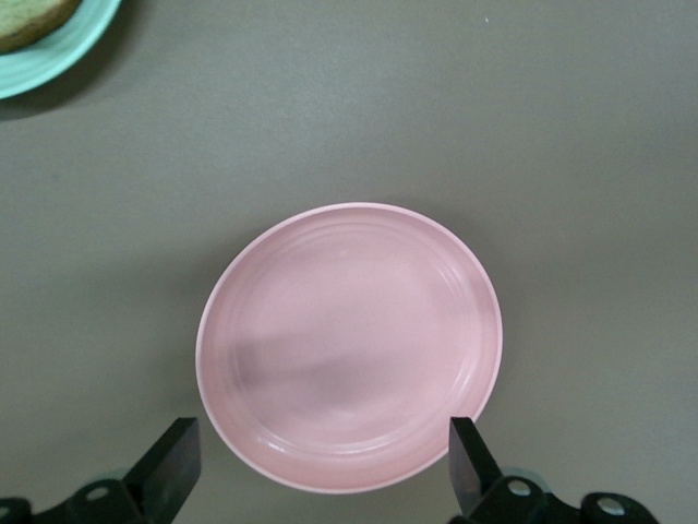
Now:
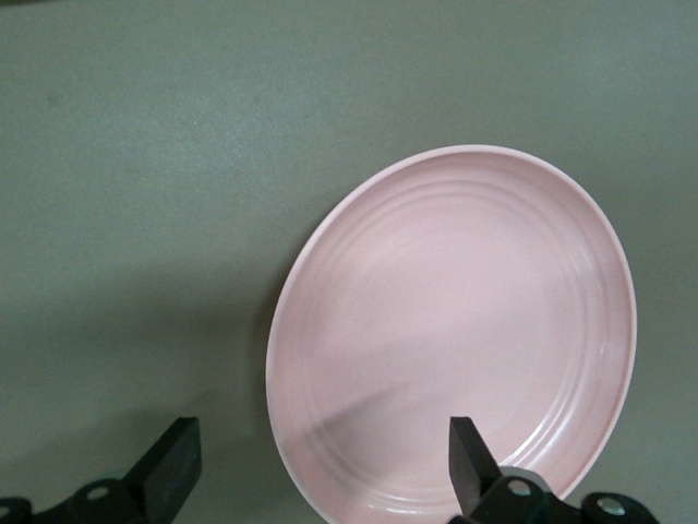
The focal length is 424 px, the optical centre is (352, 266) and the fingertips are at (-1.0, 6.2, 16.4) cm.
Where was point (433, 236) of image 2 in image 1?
[339, 254]
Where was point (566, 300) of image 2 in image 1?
[448, 308]
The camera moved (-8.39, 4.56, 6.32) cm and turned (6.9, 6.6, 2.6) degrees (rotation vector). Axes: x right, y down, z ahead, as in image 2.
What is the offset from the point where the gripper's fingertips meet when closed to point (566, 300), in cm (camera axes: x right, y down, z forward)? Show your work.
Match in image 1: (448, 308)
Lens distortion: small
Without the rotation = (448, 308) rotated by (-6.9, -6.6, -2.6) degrees = (402, 356)
Shift in x = 402 - 566 = -164 px
Pixels from centre = 402 - 352 = 50 px
Depth = (focal length · move right - pixels from centre · move ahead) / shift = (424 · (-8.39) - 50 · 6.32) / (-164) = (-3557.36 - 316) / (-164) = -3873.36 / (-164) = 23.6 cm
Right of the camera = (x - centre x) · depth / focal length = (566 - 352) · 23.6 / 424 = 11.9 cm
Down from the camera = (y - centre y) · depth / focal length = (300 - 266) · 23.6 / 424 = 1.9 cm
From the fingertips = (right, down, depth) - fingertips = (11.9, 1.9, 23.6) - (-1.0, 6.2, 16.4) = (12.9, -4.3, 7.2) cm
Is that point where the fingertips would close? no
